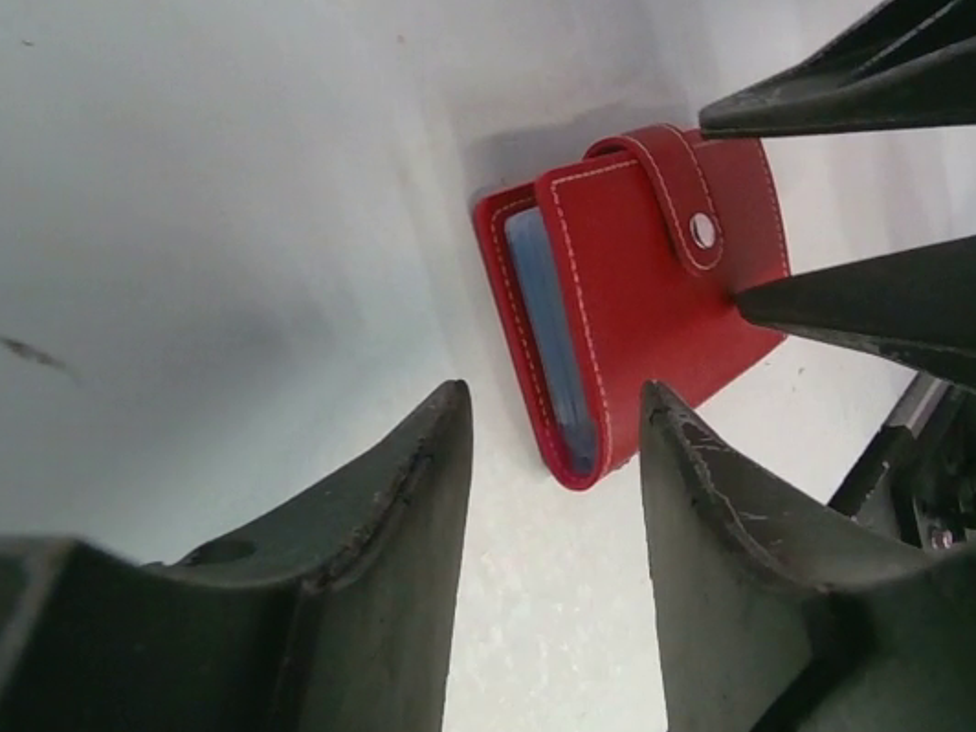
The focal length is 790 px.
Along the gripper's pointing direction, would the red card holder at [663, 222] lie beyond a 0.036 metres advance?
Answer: Yes.
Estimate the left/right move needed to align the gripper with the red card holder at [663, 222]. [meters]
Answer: 0.028 metres right.
